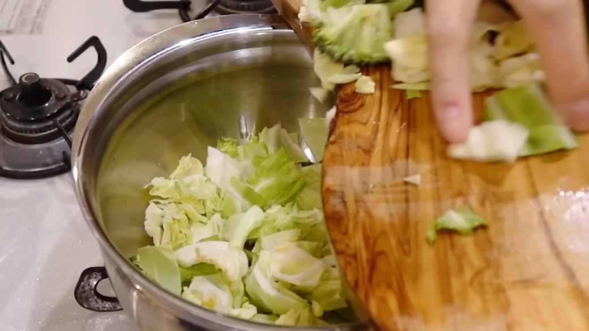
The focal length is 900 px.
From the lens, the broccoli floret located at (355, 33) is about 657 mm away.
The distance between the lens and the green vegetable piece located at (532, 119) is 589 mm.
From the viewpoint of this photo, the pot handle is 714 mm away.
